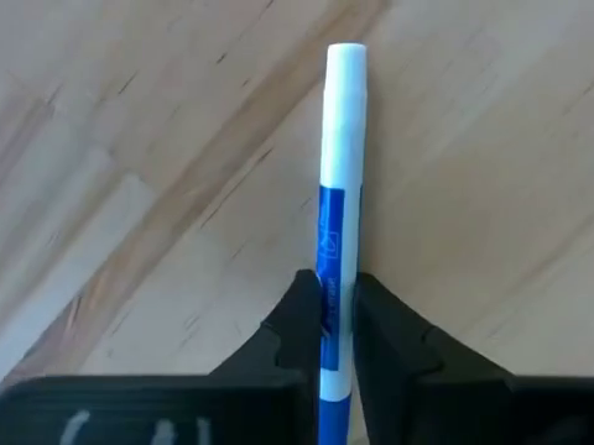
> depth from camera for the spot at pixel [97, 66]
0.072 m
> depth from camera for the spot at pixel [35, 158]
0.078 m
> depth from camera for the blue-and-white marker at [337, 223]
0.081 m
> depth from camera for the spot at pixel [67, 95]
0.074 m
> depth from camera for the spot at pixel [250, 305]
0.089 m
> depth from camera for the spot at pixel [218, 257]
0.085 m
